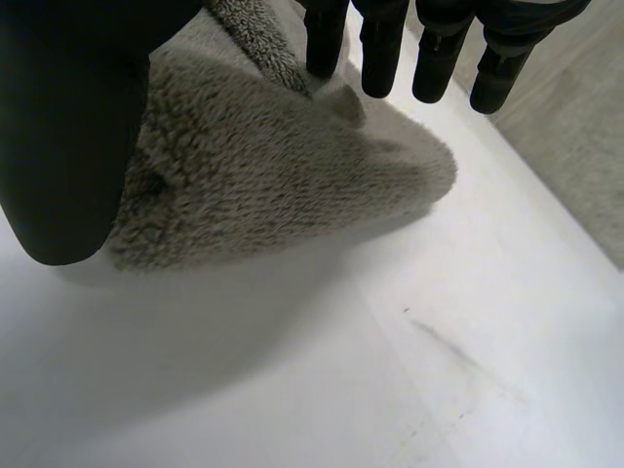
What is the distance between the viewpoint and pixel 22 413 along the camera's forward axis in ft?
0.281

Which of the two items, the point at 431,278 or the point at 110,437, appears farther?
the point at 431,278

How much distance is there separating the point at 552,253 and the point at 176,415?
1.274ft

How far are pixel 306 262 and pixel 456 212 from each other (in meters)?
0.172

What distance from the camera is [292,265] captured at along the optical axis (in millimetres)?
157

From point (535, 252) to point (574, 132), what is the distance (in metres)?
0.327

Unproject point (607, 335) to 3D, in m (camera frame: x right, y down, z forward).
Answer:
(0.257, 0.090, 0.326)

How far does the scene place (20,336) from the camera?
0.094 m

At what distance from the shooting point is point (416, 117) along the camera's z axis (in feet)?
1.247

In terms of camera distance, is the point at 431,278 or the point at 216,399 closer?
the point at 216,399

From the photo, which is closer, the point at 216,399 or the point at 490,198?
the point at 216,399

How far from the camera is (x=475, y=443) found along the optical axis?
0.156 m

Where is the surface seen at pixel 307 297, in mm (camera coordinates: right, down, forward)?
(0, 26, 151)

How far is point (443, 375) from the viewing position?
0.169 m

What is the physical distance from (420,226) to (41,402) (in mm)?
207

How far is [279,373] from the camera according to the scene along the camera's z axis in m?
0.124

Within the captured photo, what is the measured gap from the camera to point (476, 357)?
0.629 feet

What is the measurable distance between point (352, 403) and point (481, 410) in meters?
0.075

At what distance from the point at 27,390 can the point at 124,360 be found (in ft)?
0.070

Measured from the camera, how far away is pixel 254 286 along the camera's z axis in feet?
0.460

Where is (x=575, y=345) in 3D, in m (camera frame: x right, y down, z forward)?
(0.190, 0.082, 0.271)

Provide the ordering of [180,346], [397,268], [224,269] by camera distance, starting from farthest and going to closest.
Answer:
1. [397,268]
2. [224,269]
3. [180,346]

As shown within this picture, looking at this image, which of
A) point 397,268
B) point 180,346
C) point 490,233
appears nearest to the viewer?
point 180,346
